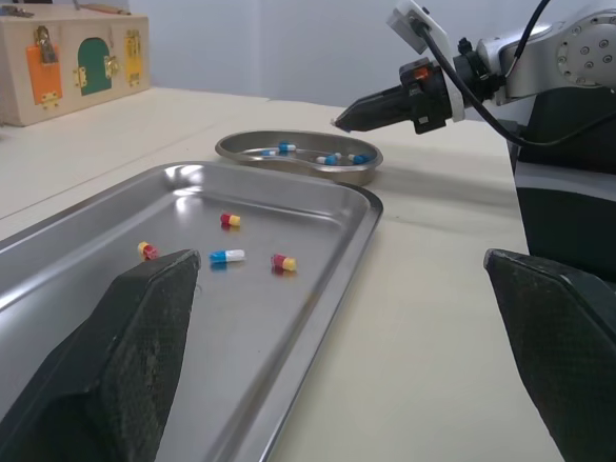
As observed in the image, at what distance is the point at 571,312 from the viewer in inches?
2.79

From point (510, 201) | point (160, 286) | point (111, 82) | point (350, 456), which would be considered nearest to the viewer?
point (160, 286)

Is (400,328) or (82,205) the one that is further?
(82,205)

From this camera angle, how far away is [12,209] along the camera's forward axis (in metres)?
0.346

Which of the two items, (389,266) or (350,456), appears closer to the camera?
(350,456)

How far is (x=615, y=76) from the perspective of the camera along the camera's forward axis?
0.989 feet

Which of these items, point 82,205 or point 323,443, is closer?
point 323,443

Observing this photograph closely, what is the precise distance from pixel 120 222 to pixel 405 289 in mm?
217

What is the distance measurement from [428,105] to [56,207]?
332 mm

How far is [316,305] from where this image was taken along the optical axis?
0.206 metres

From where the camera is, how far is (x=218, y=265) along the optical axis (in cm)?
27.7

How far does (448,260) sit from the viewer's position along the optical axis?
0.292m

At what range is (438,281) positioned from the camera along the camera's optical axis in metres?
0.269

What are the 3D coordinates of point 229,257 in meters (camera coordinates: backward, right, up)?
(-0.279, -0.053, -0.018)

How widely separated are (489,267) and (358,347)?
0.409 ft

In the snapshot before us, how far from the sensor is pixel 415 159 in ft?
1.563

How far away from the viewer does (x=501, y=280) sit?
9.5 centimetres

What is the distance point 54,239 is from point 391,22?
1.006 feet

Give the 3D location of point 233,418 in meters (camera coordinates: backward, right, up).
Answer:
(-0.174, -0.031, -0.078)

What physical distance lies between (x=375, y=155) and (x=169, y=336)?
0.370 meters

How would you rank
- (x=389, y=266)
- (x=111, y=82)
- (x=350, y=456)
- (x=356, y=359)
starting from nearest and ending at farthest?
(x=350, y=456), (x=356, y=359), (x=389, y=266), (x=111, y=82)

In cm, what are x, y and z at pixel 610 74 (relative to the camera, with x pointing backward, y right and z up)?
(-30.2, 22.5, 11.7)
